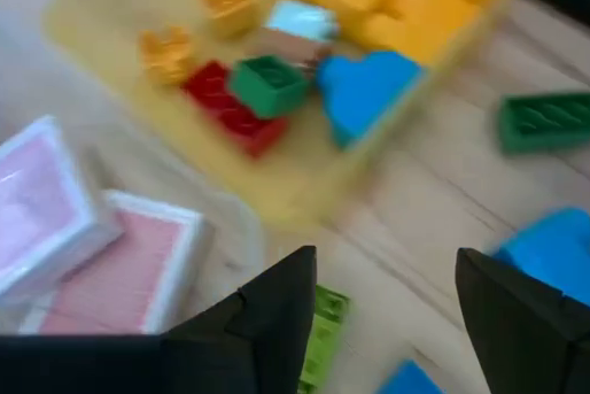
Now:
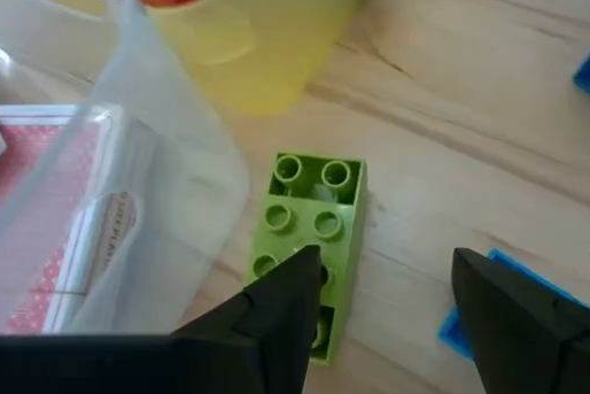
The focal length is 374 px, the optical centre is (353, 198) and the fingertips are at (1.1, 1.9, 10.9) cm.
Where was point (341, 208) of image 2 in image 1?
[332, 324]
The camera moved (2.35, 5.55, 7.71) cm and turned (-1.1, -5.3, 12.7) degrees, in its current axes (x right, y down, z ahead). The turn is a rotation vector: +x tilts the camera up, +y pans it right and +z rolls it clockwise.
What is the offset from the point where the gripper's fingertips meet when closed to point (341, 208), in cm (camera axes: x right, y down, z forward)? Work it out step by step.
In image 1: (332, 324)
Lens distortion: small
Corrected for the turn = (332, 324) rotated by (1.1, 5.3, -12.7) degrees = (394, 314)
Parallax in y = 314 - 208 = 106 px
Pixels from centre = 314 - 198 = 116 px
Depth = (focal length * move down - pixels from centre * move ahead) / parallax = (374 * 5.55 - 116 * 7.71) / 106 = (2075.7 - 894.36) / 106 = 1181.34 / 106 = 11.1 cm
Right of the camera = (x - centre x) * depth / focal length = (341 - 353) * 11.1 / 374 = -0.4 cm
Down from the camera = (y - centre y) * depth / focal length = (208 - 198) * 11.1 / 374 = 0.3 cm
Offset = (right, down, depth) - fingertips = (-0.4, 0.3, 11.1) - (1.1, 1.9, 10.9) = (-1.5, -1.6, 0.2) cm
Between the fingers? maybe
